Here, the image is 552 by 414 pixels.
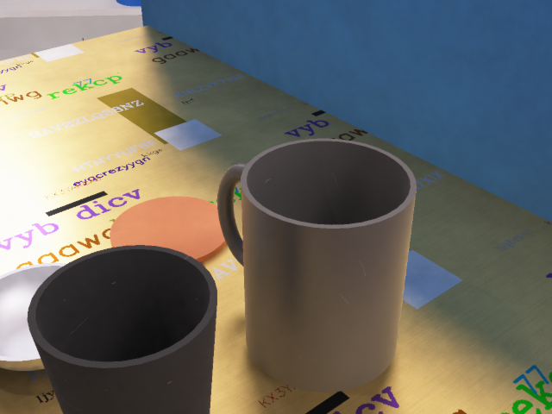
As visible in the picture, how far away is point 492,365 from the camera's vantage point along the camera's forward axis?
15.73 inches

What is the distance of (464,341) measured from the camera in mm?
415

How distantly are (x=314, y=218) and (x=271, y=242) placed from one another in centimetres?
8.7

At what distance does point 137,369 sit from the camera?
0.816 feet

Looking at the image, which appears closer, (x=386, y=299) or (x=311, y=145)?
(x=386, y=299)

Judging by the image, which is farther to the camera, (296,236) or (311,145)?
(311,145)

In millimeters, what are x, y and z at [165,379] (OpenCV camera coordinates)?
(-40, 63, 258)

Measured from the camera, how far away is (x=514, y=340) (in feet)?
1.366

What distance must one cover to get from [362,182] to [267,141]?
0.233m

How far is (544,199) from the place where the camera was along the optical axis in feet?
1.696

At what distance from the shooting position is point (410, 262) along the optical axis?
47.9 cm

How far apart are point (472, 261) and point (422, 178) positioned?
0.361 ft

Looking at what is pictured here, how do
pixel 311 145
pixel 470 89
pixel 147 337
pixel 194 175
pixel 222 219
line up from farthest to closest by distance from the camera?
1. pixel 194 175
2. pixel 470 89
3. pixel 222 219
4. pixel 311 145
5. pixel 147 337

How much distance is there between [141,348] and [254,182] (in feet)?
0.351

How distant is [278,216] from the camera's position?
1.091ft

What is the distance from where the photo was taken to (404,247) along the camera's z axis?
0.356 meters

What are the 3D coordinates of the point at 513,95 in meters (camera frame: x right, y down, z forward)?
(0.169, -0.079, 0.506)

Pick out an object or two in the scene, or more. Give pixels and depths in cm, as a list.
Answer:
- mug [321, 272]: 33.9 cm
